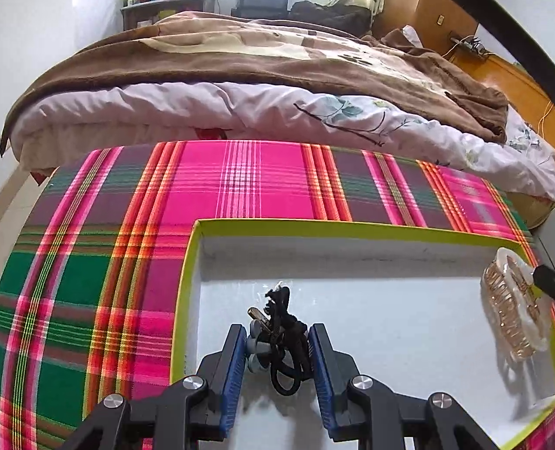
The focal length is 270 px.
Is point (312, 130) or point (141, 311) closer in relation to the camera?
point (141, 311)

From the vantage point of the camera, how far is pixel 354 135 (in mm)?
490

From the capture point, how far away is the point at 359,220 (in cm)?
20.3

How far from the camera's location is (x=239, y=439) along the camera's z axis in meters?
0.10

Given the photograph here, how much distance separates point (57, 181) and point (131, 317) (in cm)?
17.8

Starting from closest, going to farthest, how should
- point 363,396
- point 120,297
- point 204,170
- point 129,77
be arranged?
point 363,396, point 120,297, point 204,170, point 129,77

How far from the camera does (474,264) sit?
181mm

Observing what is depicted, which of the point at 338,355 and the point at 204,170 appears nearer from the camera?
the point at 338,355

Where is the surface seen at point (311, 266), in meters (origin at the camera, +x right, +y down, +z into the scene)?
(0.021, 0.025, 0.163)

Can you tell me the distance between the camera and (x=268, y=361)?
0.343 ft

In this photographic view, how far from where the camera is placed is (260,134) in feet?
1.60

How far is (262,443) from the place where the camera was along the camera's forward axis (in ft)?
0.31

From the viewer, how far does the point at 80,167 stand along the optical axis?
209mm

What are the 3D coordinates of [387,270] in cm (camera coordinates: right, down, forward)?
(7.5, 3.0, 16.9)

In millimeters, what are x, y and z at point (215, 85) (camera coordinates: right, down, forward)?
(-121, -282, 471)

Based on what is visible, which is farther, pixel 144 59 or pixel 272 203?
pixel 144 59

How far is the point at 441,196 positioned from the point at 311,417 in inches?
9.78

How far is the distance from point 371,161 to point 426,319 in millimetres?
171

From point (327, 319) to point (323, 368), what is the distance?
64 millimetres

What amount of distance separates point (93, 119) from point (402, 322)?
0.59m

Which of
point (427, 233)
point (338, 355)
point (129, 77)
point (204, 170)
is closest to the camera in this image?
point (338, 355)

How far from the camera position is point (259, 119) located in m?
0.47

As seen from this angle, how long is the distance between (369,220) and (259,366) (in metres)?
0.14
